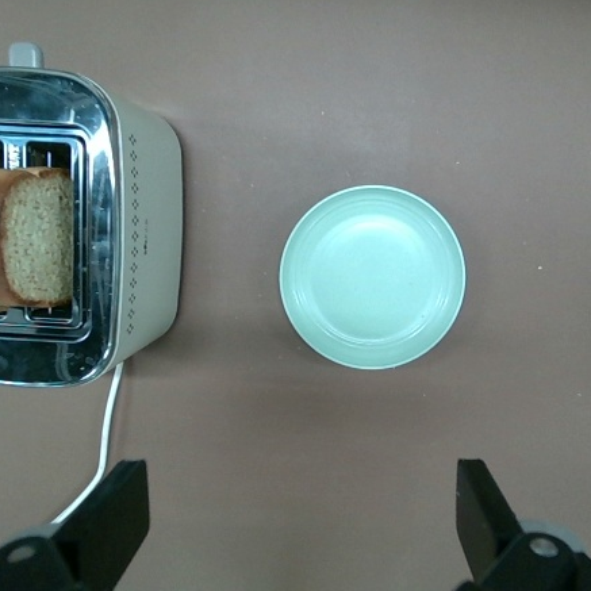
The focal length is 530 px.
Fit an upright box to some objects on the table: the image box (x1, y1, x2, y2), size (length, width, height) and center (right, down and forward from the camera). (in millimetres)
1. light green plate: [280, 185, 465, 369], [194, 193, 19], [84, -19, 572] mm

